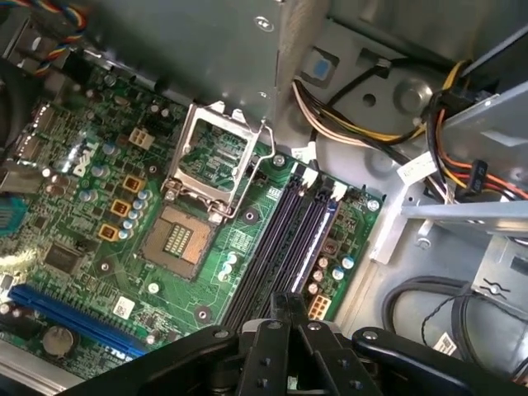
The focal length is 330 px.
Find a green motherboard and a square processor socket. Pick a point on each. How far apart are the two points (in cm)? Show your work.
Green motherboard: pixel (140, 263), depth: about 22.4 cm
Square processor socket: pixel (178, 241), depth: about 22.4 cm
Difference in the image plane: about 3.1 cm
Depth difference = 22.4 - 22.4 = 0.0 cm
Straight-line distance = sqrt(difference in the image plane^2 + depth difference^2) = sqrt(3.1^2 + 0.0^2) = 3.1 cm
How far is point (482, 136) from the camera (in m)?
0.178
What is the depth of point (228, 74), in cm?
15.7
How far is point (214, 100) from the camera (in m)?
0.210
